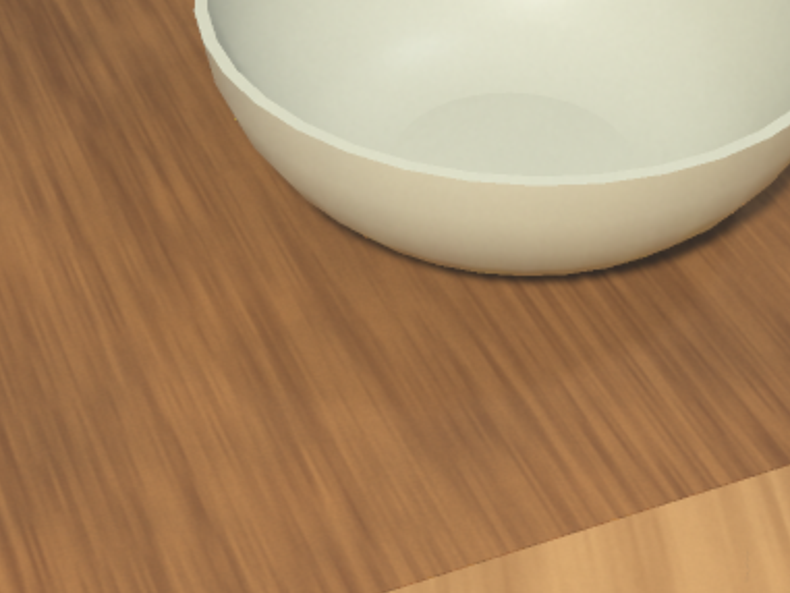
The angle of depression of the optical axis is 41°.
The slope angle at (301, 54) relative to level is 47°.
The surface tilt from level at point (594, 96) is 9°.
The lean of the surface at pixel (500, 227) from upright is 20°.
